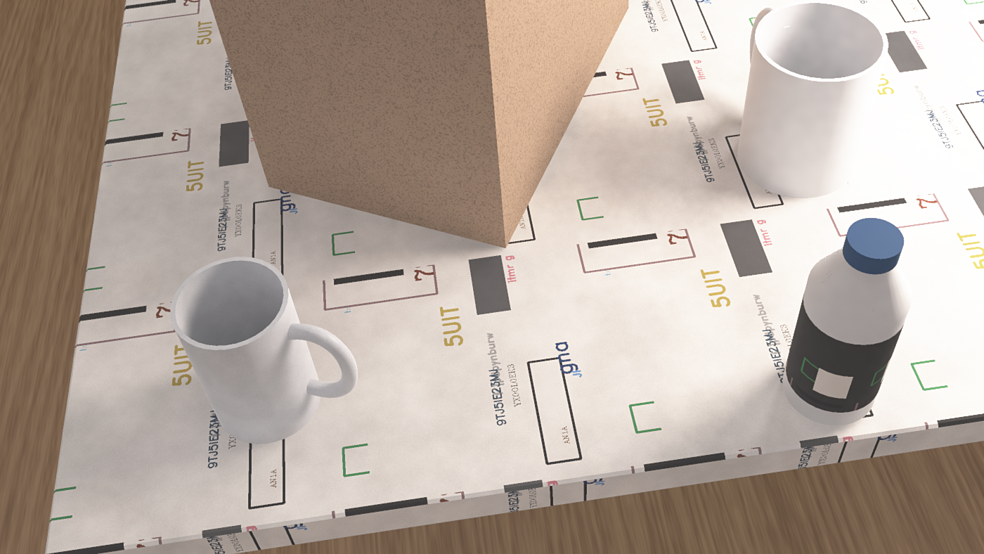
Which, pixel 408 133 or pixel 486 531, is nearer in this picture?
pixel 408 133

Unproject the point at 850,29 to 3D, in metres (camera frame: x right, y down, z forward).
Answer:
(0.257, -0.178, 0.773)

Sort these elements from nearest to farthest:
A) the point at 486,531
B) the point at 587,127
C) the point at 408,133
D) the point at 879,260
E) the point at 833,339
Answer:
the point at 879,260
the point at 833,339
the point at 408,133
the point at 587,127
the point at 486,531

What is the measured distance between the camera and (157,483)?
0.68 m

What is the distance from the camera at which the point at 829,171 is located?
782mm

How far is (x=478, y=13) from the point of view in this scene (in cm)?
63.0

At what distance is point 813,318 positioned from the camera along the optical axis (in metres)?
0.62

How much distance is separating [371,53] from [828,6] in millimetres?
331

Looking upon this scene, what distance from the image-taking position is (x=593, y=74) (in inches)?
35.51

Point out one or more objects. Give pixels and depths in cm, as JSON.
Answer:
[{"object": "mug", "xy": [263, 366], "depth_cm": 63.8}]

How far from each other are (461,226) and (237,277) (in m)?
0.18

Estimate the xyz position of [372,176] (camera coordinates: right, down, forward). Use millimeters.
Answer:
(-87, -73, 785)

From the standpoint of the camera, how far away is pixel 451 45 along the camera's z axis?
2.158 ft

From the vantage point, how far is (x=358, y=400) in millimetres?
711

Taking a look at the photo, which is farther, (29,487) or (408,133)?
(29,487)

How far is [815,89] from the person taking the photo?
0.72m

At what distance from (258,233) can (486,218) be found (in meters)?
0.18

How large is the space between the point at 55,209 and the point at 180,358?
5.030ft
